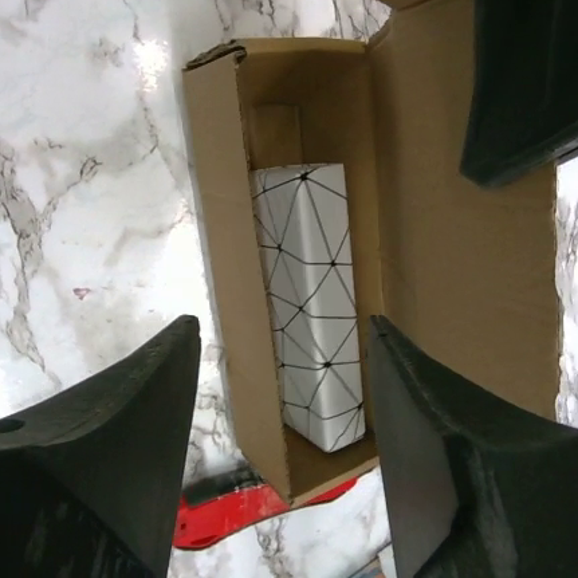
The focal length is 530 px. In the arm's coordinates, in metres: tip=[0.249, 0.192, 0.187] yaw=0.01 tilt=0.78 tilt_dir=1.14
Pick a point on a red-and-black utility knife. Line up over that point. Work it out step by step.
Red-and-black utility knife: pixel (221, 504)
Where the gripper would land: (177, 243)
Gap right in the picture ≈ 0.016 m
Gap up in the picture ≈ -0.163 m
Picture right, in the arm's axes = (cos(yaw), sin(yaw)) = (cos(0.01), sin(0.01)) = (1.000, 0.010)
Picture up, in the arm's axes = (-sin(yaw), cos(yaw)) = (-0.010, 1.000)
Move = gap right × picture right + gap up × picture up = 0.016 × (1.000, 0.010) + (-0.163) × (-0.010, 1.000) = (0.018, -0.163) m
New position = tip + move = (0.249, 0.192) + (0.018, -0.163) = (0.267, 0.029) m
Length of the move = √(0.018² + (-0.163)²) = 0.164 m
Lined up already (within 0.02 m)? 0.164 ≥ 0.02, so no
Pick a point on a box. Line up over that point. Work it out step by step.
Box: pixel (453, 256)
Where the gripper would land: (177, 243)
Gap right in the picture ≈ 0.077 m
Gap up in the picture ≈ 0.011 m (as if seen from straight overhead; perspective puts the point's pixel below the landing spot)
Picture right, in the arm's axes = (cos(yaw), sin(yaw)) = (cos(0.01), sin(0.01)) = (1.000, 0.010)
Picture up, in the arm's axes = (-sin(yaw), cos(yaw)) = (-0.010, 1.000)
Move = gap right × picture right + gap up × picture up = 0.077 × (1.000, 0.010) + 0.011 × (-0.010, 1.000) = (0.077, 0.012) m
New position = tip + move = (0.249, 0.192) + (0.077, 0.012) = (0.326, 0.204) m
Length of the move = √(0.077² + 0.012²) = 0.078 m
Lined up already (within 0.02 m)? 0.078 ≥ 0.02, so no
